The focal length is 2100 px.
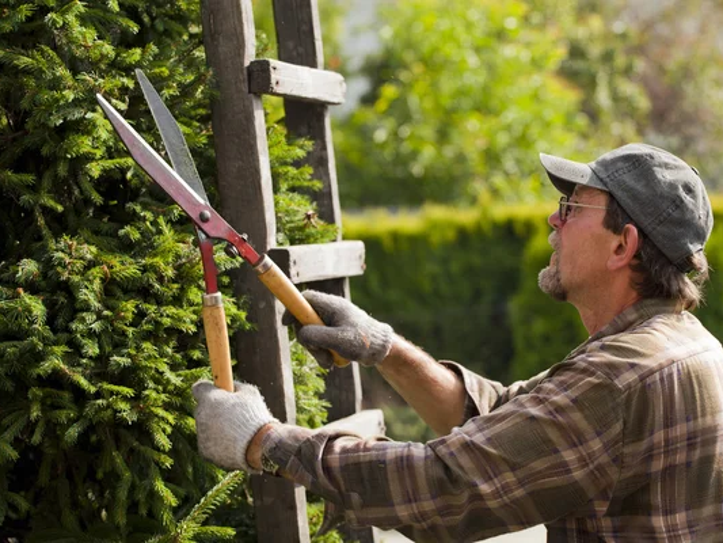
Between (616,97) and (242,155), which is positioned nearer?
(242,155)

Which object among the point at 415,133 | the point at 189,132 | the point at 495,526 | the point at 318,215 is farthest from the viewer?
the point at 415,133

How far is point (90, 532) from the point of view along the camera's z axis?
5199 mm

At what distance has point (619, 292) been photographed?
5.33 m

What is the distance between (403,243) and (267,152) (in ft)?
43.4

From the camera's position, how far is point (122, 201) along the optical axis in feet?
18.4

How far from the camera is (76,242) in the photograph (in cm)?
514

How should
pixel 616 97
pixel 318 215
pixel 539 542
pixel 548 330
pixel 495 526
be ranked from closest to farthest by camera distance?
pixel 495 526, pixel 318 215, pixel 539 542, pixel 548 330, pixel 616 97

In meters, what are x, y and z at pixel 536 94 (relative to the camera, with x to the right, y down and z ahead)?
(1.92, -1.94, 23.00)

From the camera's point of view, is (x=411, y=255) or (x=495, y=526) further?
(x=411, y=255)

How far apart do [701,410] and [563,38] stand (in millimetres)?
23905

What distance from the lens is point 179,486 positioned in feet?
18.2

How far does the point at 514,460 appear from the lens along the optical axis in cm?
458

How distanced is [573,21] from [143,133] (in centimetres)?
2385

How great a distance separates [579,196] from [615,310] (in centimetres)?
31

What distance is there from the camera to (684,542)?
4.78m

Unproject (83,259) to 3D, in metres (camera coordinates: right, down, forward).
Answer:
(-0.68, -0.03, 5.10)

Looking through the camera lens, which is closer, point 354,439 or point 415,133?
point 354,439

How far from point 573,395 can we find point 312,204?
7.19 feet

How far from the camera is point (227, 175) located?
229 inches

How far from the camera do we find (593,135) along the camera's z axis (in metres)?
26.6

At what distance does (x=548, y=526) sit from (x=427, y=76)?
18116mm

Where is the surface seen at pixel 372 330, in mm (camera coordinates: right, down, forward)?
(28, 153, 5424)
